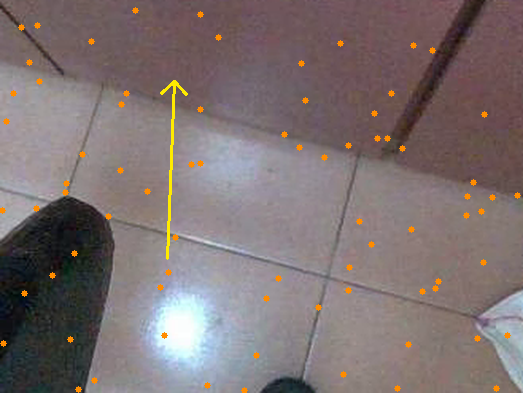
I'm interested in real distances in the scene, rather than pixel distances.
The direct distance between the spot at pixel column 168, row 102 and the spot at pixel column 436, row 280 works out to 34.4cm.
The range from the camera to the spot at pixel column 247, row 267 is 68.0cm.
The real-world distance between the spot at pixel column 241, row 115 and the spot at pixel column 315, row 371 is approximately 27.8cm.
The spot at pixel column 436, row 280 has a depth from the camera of 65.3cm.
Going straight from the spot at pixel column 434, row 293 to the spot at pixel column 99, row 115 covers 41.6cm.
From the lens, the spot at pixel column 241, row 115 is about 66.2cm away.
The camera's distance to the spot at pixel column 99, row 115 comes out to 72.4cm.
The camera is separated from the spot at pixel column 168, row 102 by 70.1cm.
